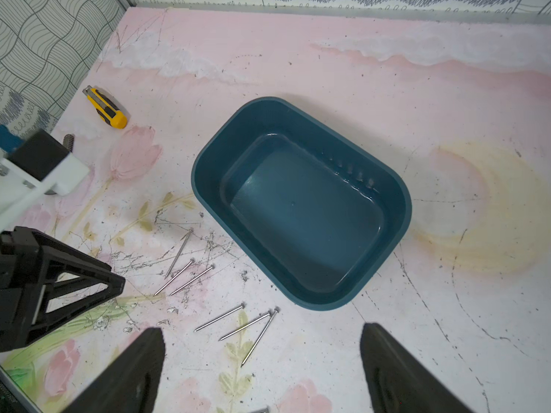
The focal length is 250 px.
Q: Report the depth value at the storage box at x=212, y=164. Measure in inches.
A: roughly 13.8 inches
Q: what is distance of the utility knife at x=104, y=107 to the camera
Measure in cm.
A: roughly 46.6 centimeters
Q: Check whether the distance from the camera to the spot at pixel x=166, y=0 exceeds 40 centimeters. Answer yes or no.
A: yes
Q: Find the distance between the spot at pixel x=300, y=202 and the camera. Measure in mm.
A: roughly 350 millimeters
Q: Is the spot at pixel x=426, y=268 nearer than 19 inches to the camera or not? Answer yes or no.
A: yes
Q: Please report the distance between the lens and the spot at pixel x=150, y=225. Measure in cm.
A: roughly 39.0 centimeters
